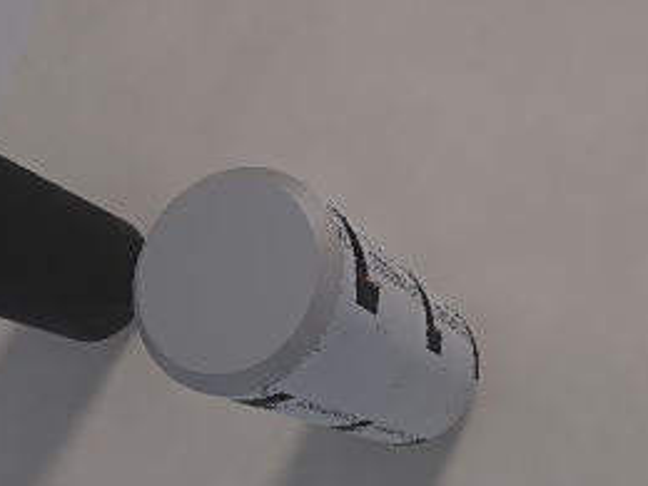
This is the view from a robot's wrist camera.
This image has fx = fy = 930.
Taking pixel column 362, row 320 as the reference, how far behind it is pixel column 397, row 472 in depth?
10.3 cm.
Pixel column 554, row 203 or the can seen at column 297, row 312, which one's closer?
The can seen at column 297, row 312.
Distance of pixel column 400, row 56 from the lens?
36.1 cm.
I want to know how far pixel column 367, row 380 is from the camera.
22.9 cm.
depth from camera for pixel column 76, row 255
33.0 cm.
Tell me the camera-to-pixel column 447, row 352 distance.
27.4 cm.
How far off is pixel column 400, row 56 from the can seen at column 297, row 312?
18.9 cm.
